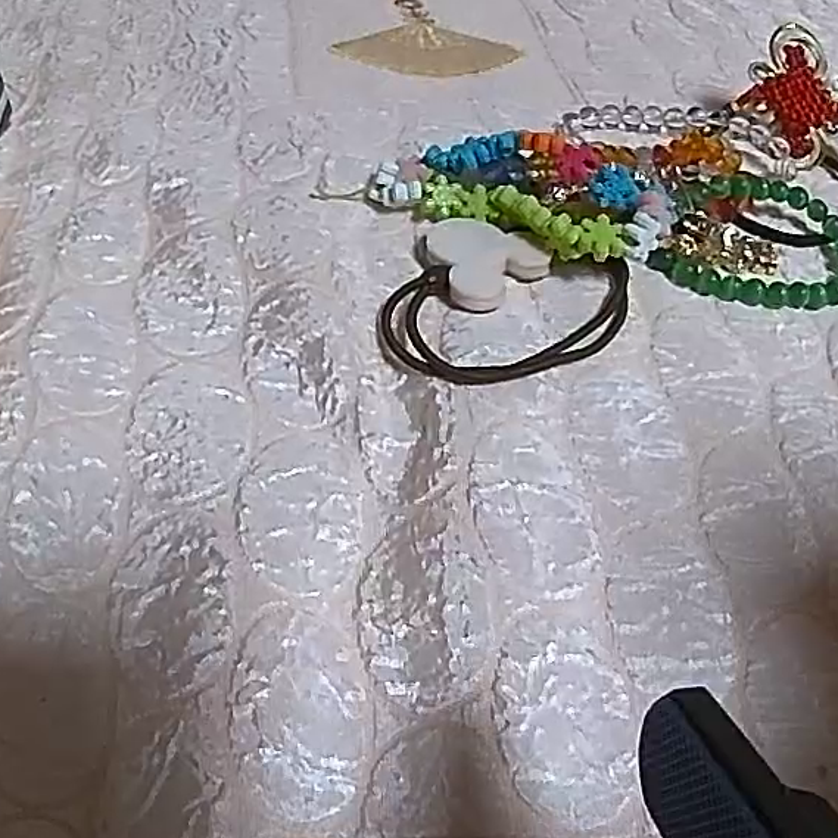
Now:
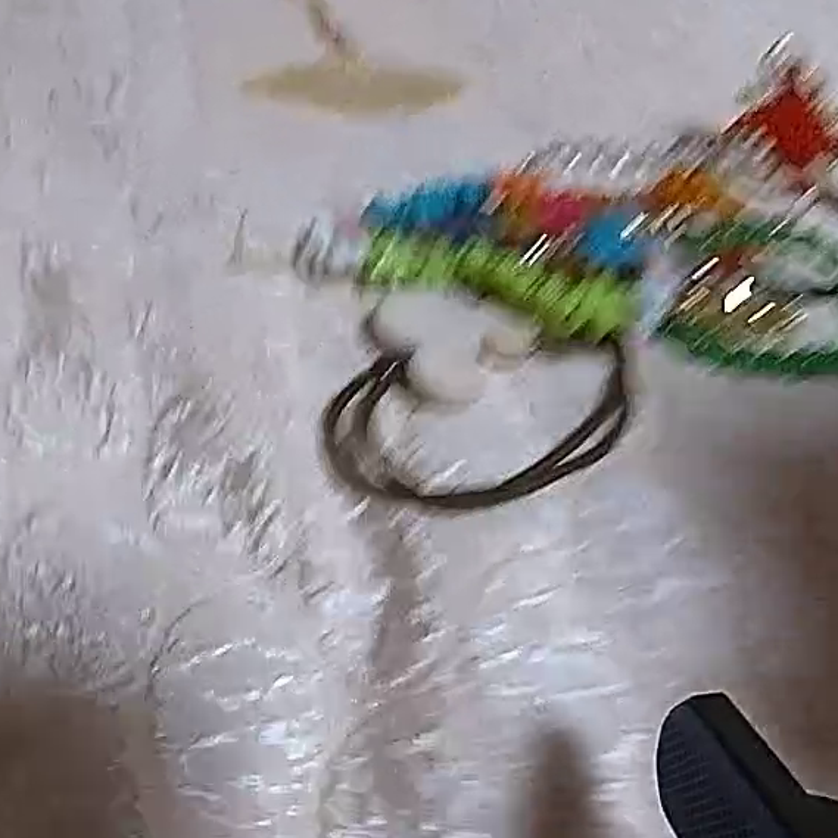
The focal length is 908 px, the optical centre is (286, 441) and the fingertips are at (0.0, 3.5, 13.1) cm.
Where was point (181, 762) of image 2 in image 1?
[256, 546]
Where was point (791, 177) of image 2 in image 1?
[790, 141]
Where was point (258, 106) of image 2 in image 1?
[344, 64]
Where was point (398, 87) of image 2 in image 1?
[466, 51]
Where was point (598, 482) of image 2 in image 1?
[590, 371]
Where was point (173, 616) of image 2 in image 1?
[257, 449]
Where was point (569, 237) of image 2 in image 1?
[583, 185]
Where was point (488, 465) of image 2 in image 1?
[503, 352]
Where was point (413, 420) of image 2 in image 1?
[448, 318]
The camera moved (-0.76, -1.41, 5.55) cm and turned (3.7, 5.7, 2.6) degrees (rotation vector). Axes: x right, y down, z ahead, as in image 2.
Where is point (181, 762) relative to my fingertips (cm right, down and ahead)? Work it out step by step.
Match in image 1: (256, 546)
Lens distortion: too large to triangulate
Estimated depth ≈ 13.6 cm
Right of the camera ≈ -1.6 cm
Down from the camera ≈ 5.0 cm
Offset = (right, down, depth) - fingertips = (-1.6, 5.0, 13.6) - (0.0, 3.5, 13.1) = (-1.6, 1.5, 0.5) cm
Would the fingertips close on that exact spot? maybe
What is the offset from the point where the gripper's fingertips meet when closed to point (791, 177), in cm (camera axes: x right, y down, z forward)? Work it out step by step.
Match in image 1: (790, 141)
Lens distortion: too large to triangulate
Estimated depth ≈ 23.6 cm
Right of the camera ≈ 15.3 cm
Down from the camera ≈ -8.0 cm
Offset = (right, down, depth) - fingertips = (15.3, -8.0, 23.6) - (0.0, 3.5, 13.1) = (15.3, -11.5, 10.5) cm
Would the fingertips close on that exact spot? no
